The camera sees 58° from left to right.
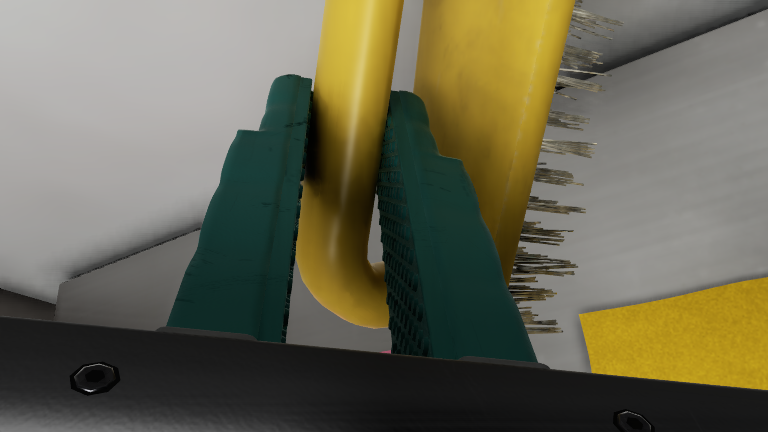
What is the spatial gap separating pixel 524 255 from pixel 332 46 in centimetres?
9.0

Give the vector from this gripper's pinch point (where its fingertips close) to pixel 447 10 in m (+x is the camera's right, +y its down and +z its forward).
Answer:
(0.032, -0.038, 0.014)

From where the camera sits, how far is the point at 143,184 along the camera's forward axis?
59.9cm

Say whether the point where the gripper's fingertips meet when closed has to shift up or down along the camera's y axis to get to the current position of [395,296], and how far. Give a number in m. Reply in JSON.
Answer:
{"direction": "down", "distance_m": 0.045}

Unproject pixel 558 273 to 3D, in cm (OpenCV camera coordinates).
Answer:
(5.4, 1.8, 21.4)

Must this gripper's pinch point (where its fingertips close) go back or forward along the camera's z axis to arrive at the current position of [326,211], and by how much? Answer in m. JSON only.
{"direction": "back", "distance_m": 0.020}

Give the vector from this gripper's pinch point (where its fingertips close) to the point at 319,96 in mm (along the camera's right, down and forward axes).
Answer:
(-6, -4, -17)

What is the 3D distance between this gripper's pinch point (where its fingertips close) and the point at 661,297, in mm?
281

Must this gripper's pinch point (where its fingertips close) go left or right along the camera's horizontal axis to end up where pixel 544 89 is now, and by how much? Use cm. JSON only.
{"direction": "right", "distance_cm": 5.7}

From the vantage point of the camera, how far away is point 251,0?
417mm

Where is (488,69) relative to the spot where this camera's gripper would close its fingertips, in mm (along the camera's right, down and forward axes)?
(43, -15, -3)

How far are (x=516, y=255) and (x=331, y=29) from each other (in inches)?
3.39

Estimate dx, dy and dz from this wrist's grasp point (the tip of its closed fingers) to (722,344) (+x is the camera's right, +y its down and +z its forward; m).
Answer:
(0.199, 0.099, 0.173)

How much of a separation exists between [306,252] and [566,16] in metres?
0.10

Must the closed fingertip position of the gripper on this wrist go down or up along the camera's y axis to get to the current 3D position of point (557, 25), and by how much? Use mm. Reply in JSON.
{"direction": "up", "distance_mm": 24}

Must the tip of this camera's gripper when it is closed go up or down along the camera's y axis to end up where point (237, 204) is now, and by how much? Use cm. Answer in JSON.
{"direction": "down", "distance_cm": 2.6}

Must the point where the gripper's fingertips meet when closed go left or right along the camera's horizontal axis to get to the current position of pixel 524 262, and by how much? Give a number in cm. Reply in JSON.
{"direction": "right", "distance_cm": 5.5}

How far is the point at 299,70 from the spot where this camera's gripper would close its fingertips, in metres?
0.28

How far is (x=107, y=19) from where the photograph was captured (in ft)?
1.39

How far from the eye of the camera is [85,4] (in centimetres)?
41.1
